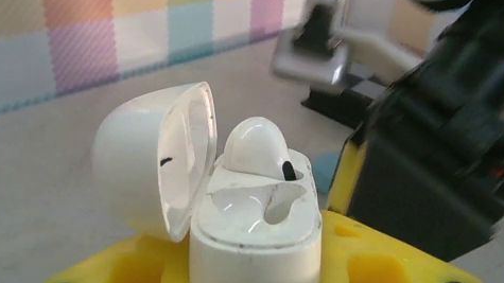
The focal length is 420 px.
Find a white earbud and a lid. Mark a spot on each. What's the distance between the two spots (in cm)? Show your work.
White earbud: at (256, 149), depth: about 7.9 cm
Lid: at (155, 146), depth: about 5.9 cm
Gap across the image: about 1.5 cm
Depth gap = 7.9 - 5.9 = 2.0 cm
Total distance = sqrt(gap across the image^2 + depth gap^2) = sqrt(1.5^2 + 2.0^2) = 2.5 cm
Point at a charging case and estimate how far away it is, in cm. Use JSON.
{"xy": [244, 202], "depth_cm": 6.5}
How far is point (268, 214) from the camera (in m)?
0.065
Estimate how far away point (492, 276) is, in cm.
33.9
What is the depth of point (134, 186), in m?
0.059
